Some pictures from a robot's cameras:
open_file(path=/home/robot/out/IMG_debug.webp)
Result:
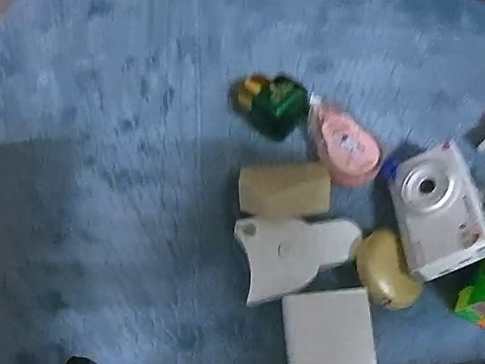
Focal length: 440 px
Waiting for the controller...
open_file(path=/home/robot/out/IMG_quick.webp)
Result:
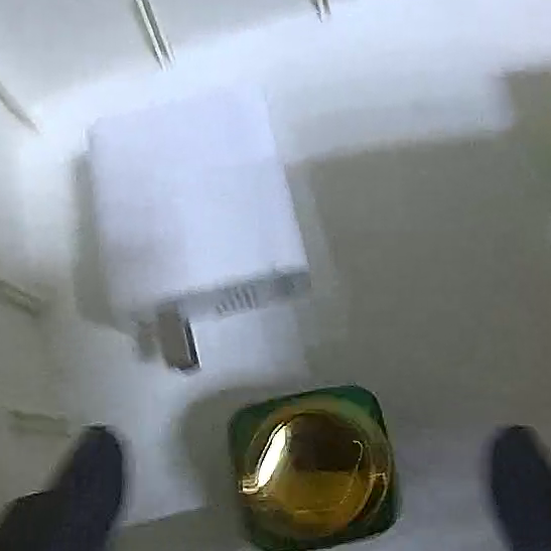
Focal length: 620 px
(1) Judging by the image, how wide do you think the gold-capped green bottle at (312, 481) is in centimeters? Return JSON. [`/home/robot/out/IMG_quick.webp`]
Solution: {"estimate_cm": 3}
